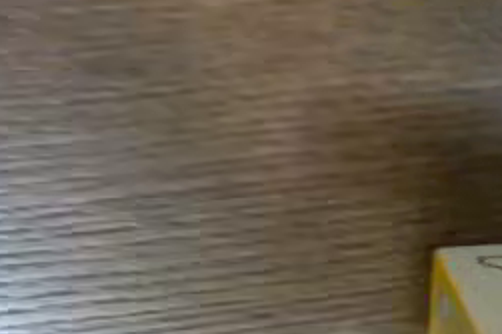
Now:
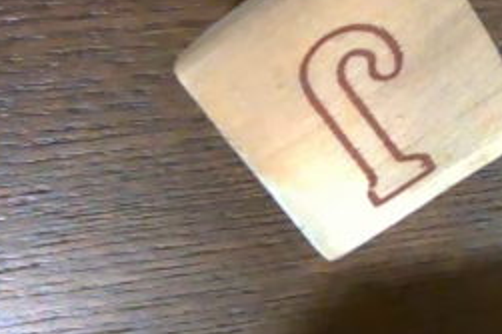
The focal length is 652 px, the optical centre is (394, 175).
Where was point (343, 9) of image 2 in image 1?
out of view
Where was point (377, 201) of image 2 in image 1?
out of view
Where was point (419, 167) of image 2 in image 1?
out of view
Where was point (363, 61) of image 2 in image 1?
out of view
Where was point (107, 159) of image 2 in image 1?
out of view
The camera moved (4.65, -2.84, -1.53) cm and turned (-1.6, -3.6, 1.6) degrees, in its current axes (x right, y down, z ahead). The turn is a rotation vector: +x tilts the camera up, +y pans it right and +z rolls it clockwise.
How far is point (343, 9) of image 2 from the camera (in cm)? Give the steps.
Same point in image 1: out of view, so can't triangulate
Depth ~ 6.8 cm
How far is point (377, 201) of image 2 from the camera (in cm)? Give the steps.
Same point in image 1: out of view, so can't triangulate
Depth ~ 7.6 cm
